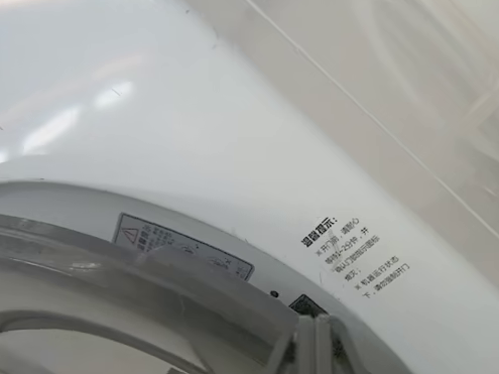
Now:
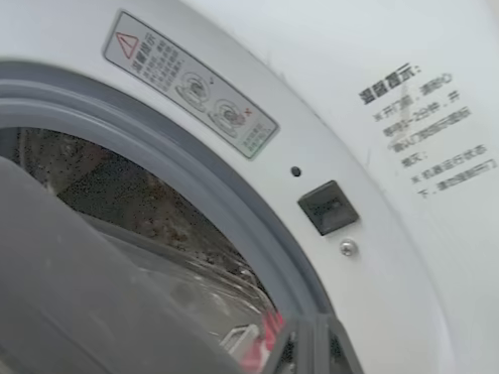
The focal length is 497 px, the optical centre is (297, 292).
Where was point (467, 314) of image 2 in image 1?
[430, 372]
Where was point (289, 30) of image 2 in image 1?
[241, 212]
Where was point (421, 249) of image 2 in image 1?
[379, 333]
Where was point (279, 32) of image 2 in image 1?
[235, 215]
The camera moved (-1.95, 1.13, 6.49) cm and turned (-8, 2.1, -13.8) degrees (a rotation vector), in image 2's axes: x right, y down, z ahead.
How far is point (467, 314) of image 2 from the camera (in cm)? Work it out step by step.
Same point in image 1: (430, 372)
Lens distortion: small
Without the rotation = (430, 372) rotated by (8, -2.1, 13.8) degrees = (395, 329)
Shift in x = 395 - 467 = -72 px
Pixels from centre = 395 - 297 = 98 px
Depth = (focal length * move right - pixels from centre * move ahead) / shift = (497 * (-1.95) - 98 * 6.49) / (-72) = (-969.15 - 636.02) / (-72) = -1605.17 / (-72) = 22.3 cm
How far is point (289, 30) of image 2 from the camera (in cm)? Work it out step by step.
Same point in image 1: (241, 212)
Lens distortion: small
Without the rotation = (241, 212) rotated by (8, -2.1, 13.8) degrees = (250, 125)
Shift in y = 125 - 30 = 95 px
Pixels from centre = 125 - 292 = -167 px
Depth = (focal length * move down - pixels from centre * move ahead) / shift = (497 * 1.13 - (-167) * 6.49) / 95 = (561.61 - (-1083.83)) / 95 = 1645.44 / 95 = 17.3 cm
